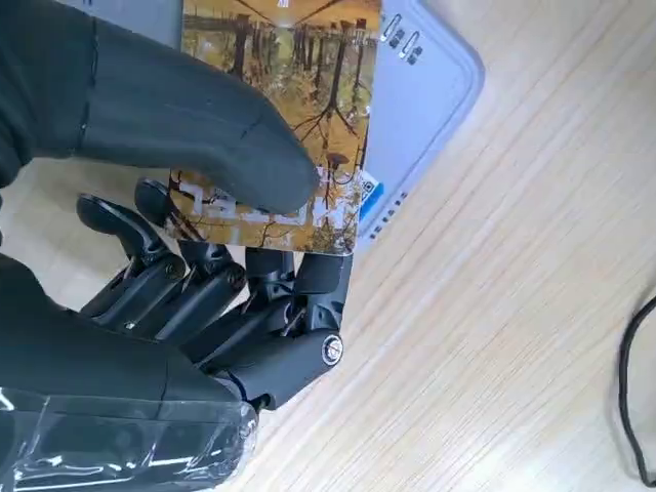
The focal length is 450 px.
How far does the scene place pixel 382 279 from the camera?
18.7 cm

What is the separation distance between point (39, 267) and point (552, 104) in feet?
0.677

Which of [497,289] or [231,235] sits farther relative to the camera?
[497,289]

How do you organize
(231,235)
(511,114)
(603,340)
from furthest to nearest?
(603,340)
(511,114)
(231,235)

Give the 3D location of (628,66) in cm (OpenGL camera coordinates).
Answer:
(12.0, 7.2, -18.2)

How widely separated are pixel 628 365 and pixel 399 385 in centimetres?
14.8

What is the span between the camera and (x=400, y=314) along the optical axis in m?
0.198

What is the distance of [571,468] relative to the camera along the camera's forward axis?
0.960 feet

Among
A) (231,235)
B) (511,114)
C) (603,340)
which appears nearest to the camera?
(231,235)

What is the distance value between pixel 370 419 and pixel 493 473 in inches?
4.16

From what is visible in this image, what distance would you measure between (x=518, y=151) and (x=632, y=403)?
201 millimetres

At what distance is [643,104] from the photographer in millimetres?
191

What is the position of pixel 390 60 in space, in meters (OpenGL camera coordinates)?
(0.020, 0.062, -0.149)

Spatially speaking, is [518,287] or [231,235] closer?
[231,235]

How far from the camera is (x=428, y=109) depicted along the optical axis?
0.161 m

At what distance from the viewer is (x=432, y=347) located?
21.3 cm

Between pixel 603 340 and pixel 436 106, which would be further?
pixel 603 340

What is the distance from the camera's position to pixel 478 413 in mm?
243

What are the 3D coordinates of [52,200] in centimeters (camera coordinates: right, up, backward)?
(-9.7, 1.6, -15.0)

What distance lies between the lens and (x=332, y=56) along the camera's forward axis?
12.1 centimetres

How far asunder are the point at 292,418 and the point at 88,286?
0.108m

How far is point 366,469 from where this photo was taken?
236mm

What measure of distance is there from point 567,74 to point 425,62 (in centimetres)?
6.4
